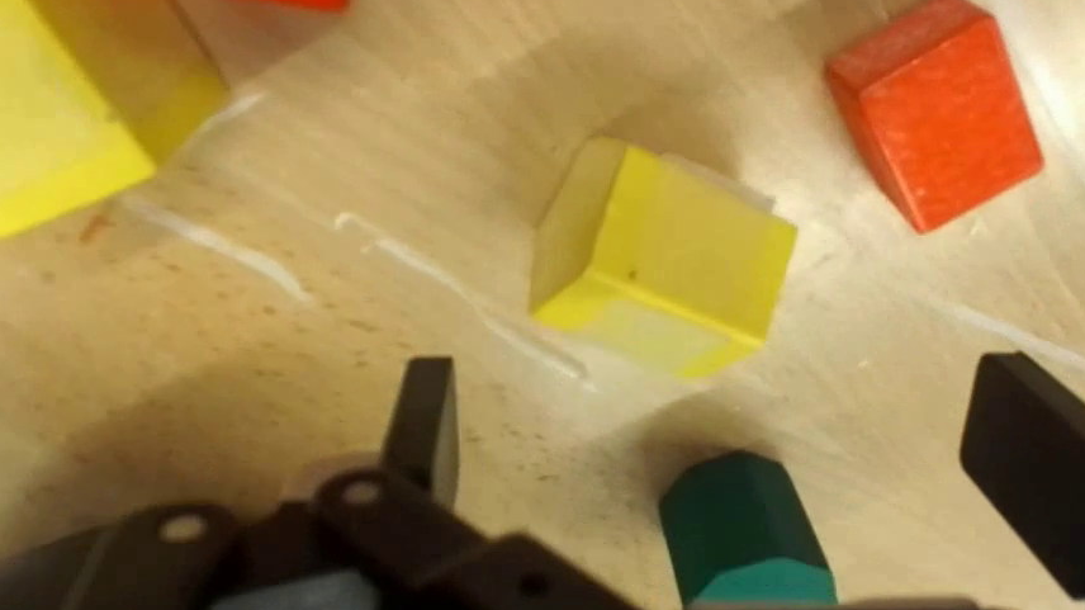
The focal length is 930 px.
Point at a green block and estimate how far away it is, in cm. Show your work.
Position in the image: (740, 537)
Edges: (670, 558), (809, 521)
Span in pixels = sqrt((809 - 670)^2 + (558 - 521)^2) = 144 px
Actual span ≈ 3.6 cm
Depth = focal length * actual span / span in pixels = 930 * 3.6 / 144 = 23.2 cm
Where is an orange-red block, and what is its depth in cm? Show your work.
Position in the image: (925, 86)
Edges: (893, 23), (988, 199)
Span in pixels = sqrt((988 - 893)^2 + (199 - 23)^2) = 200 px
Actual span ≈ 4.1 cm
Depth = focal length * actual span / span in pixels = 930 * 4.1 / 200 = 19.1 cm
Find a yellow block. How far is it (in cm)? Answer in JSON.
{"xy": [24, 64], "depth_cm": 14.4}
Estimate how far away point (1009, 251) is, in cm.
22.6
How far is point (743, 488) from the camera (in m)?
0.236
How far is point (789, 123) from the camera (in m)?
0.203
